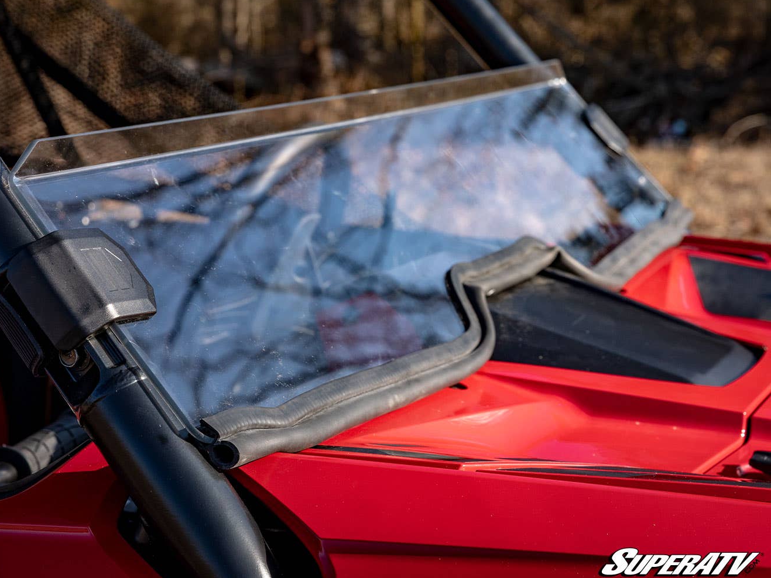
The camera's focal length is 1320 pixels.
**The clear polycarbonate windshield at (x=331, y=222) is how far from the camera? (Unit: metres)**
1.76

